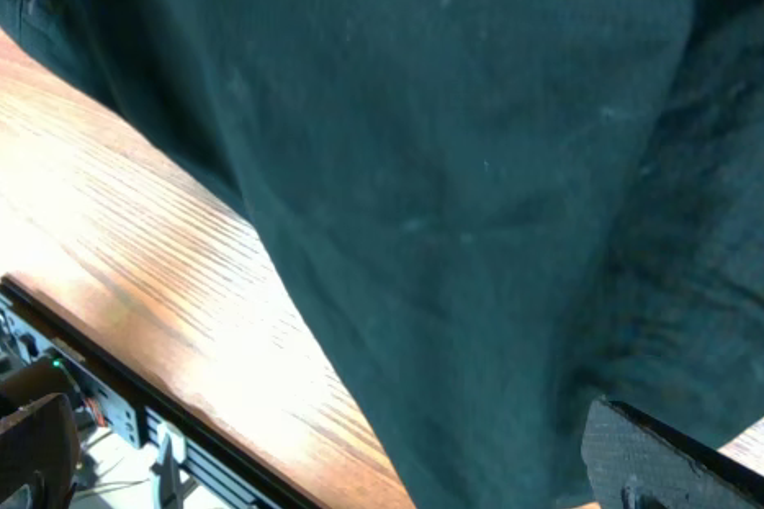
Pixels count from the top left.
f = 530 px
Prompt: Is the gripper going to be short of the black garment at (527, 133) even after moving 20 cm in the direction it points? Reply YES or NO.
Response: NO

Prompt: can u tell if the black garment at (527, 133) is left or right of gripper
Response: right

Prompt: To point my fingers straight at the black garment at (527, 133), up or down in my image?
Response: up

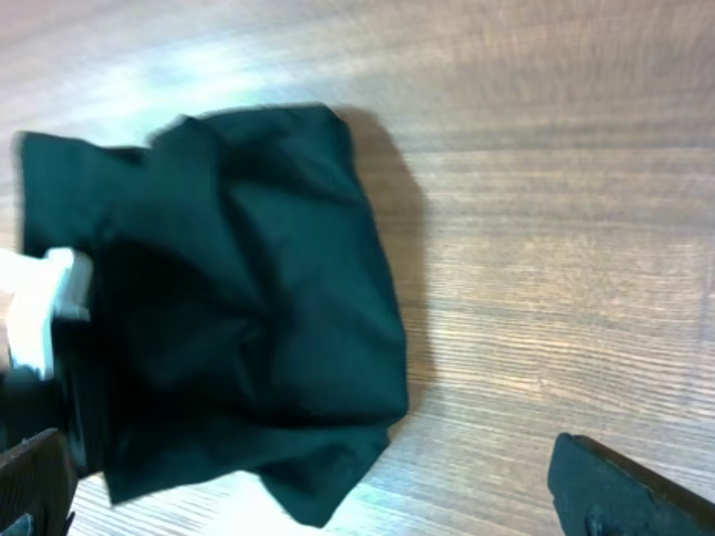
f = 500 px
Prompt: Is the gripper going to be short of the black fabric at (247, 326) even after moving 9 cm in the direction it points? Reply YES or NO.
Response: YES

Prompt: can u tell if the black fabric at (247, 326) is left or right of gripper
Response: left

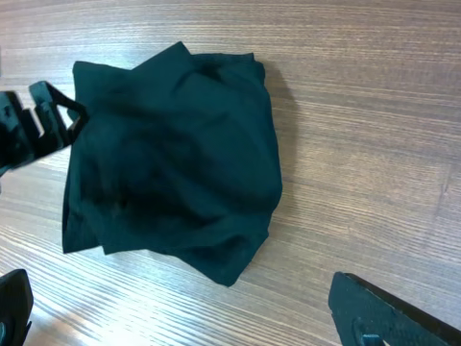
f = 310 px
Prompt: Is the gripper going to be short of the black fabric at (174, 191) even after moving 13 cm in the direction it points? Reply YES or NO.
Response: YES

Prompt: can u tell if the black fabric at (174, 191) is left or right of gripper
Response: left

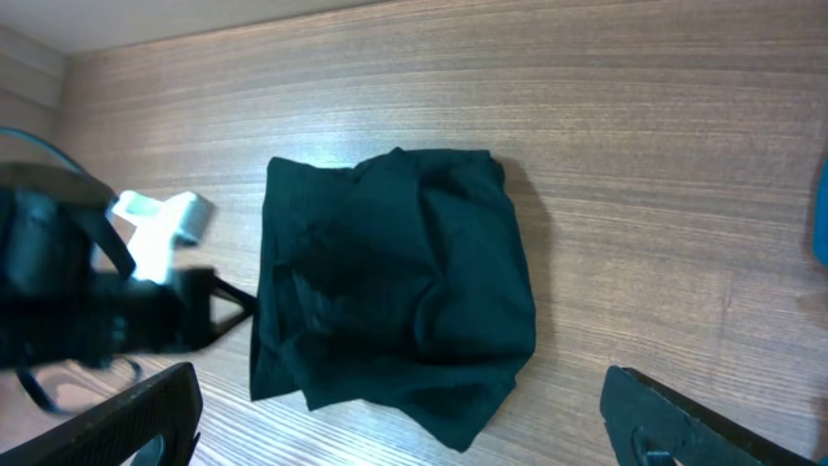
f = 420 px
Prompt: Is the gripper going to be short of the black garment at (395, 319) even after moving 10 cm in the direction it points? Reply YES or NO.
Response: YES

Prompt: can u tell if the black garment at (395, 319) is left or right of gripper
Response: left

